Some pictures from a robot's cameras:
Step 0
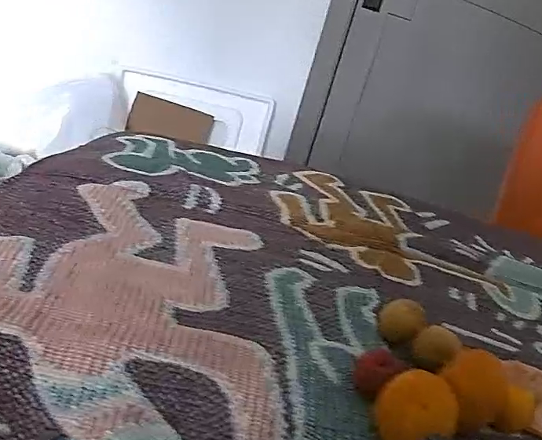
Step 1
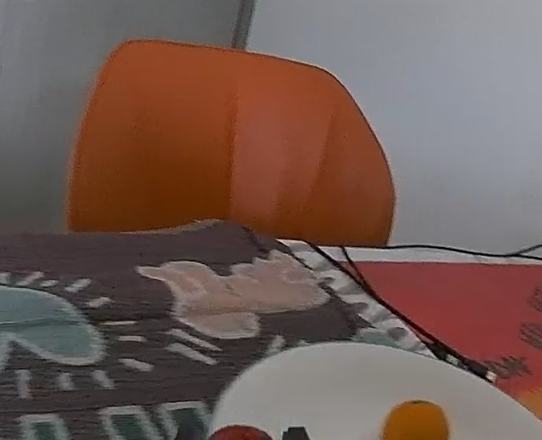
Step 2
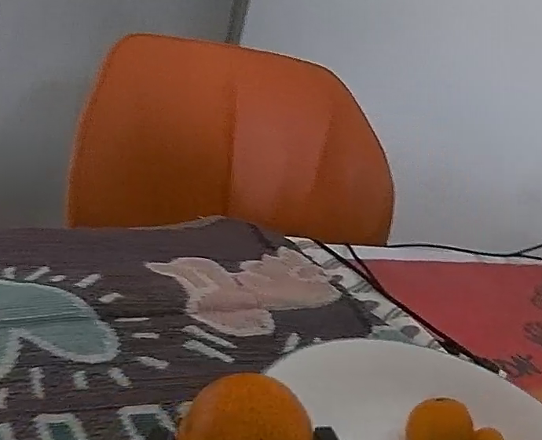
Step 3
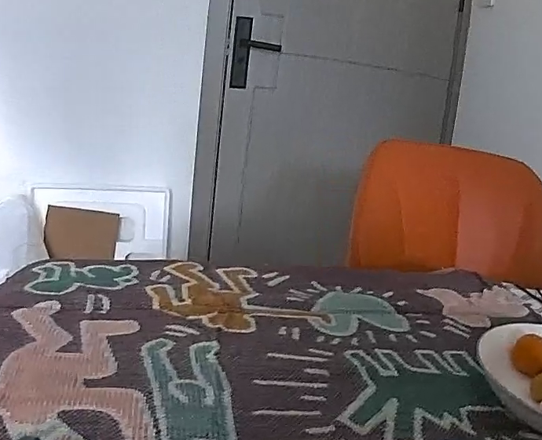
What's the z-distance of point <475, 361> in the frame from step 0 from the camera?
About 26.8 centimeters.
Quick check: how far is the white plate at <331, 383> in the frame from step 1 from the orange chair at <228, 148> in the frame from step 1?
About 54.8 centimeters.
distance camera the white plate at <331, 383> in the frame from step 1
About 32.5 centimeters.
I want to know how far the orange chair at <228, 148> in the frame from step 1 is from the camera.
About 82.8 centimeters.
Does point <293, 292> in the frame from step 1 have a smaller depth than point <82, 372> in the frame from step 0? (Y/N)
N.
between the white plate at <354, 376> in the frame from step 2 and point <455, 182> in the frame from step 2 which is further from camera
Point <455, 182> in the frame from step 2.
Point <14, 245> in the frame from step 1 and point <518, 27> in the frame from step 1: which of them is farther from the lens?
Point <518, 27> in the frame from step 1.
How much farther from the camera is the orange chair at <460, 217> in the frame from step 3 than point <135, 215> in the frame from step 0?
70.1 centimeters.
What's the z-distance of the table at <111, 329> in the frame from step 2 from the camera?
About 34.7 centimeters.
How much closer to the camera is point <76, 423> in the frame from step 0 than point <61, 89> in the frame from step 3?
155.5 centimeters.
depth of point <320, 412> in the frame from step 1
About 31.1 centimeters.
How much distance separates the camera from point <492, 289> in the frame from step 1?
About 61.9 centimeters.
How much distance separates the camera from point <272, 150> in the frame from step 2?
About 83.4 centimeters.
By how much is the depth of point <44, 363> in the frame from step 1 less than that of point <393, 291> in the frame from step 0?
6.1 centimeters.
